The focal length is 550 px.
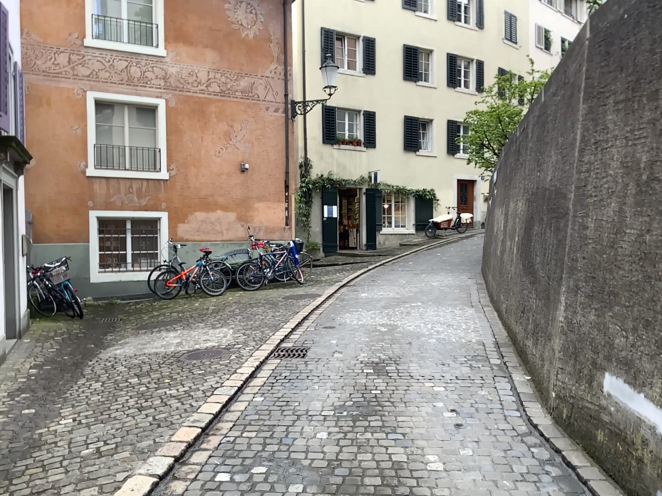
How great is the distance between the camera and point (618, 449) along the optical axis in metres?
2.94

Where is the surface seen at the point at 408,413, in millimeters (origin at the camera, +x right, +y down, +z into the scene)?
(606, 1207, 4016)

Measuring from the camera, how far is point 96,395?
456cm

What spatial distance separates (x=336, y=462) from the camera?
3238 millimetres

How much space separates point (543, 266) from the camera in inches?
177

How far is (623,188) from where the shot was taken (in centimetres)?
315

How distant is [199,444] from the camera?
11.3 feet

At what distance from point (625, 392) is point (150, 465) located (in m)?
2.65

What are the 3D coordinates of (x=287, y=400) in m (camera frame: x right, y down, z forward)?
(-0.30, 1.20, 4.32)

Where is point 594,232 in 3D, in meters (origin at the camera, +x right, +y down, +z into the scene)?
(1.69, -0.10, 3.45)

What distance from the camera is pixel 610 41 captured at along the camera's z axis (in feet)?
11.6

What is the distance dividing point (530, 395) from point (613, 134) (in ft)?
6.69

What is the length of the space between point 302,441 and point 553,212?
8.64 feet

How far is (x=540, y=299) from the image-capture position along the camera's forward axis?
449 centimetres

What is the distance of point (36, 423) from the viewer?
12.9ft

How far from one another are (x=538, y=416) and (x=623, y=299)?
48.7 inches
